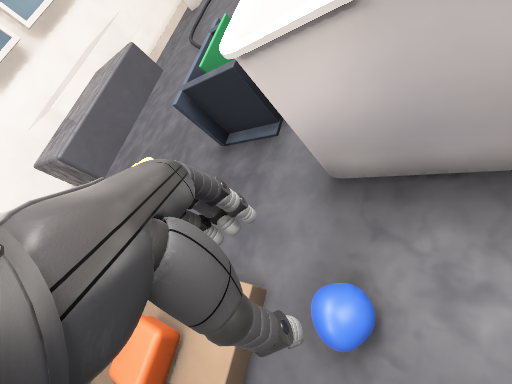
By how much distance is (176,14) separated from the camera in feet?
8.383

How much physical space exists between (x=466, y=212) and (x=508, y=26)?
0.138 meters

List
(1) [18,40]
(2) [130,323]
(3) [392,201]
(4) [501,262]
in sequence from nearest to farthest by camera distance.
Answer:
(2) [130,323]
(4) [501,262]
(3) [392,201]
(1) [18,40]

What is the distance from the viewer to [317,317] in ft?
0.630

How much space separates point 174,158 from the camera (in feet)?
1.837

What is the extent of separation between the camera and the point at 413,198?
232 millimetres

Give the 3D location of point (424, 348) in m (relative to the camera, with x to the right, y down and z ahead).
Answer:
(0.119, 0.110, 0.183)

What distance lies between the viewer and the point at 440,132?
181mm

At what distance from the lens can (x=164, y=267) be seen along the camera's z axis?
7.1 centimetres

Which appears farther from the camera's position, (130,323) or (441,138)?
(441,138)

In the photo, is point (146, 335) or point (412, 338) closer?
point (412, 338)

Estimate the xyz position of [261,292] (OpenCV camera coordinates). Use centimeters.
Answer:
(0.6, 10.5, 27.0)

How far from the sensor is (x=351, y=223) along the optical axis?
256 millimetres

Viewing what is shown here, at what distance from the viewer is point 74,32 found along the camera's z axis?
1.929 metres

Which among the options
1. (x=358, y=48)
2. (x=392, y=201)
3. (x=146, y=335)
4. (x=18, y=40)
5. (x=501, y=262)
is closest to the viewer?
(x=358, y=48)

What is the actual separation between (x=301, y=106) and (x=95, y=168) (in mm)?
842

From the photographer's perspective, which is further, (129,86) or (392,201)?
(129,86)

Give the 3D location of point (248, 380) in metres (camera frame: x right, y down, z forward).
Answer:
(-0.007, 0.180, 0.247)

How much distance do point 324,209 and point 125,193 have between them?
23.8 centimetres

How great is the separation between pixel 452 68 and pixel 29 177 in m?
2.260

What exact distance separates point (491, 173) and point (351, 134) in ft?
0.375

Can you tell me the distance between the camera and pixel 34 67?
1751 millimetres

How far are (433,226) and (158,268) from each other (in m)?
0.224
